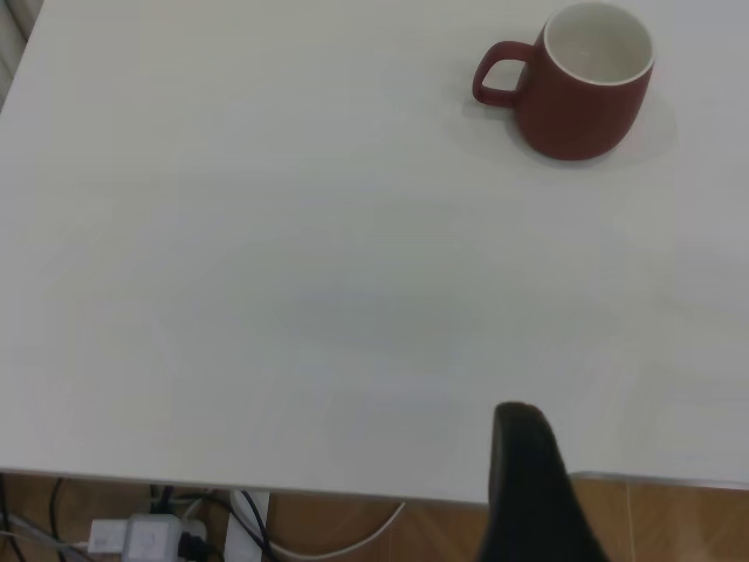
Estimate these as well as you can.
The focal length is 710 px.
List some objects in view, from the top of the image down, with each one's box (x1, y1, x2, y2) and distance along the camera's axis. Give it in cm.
- dark red mug: [473, 2, 654, 160]; 49.1 cm
- black cable: [151, 486, 174, 514]; 115.8 cm

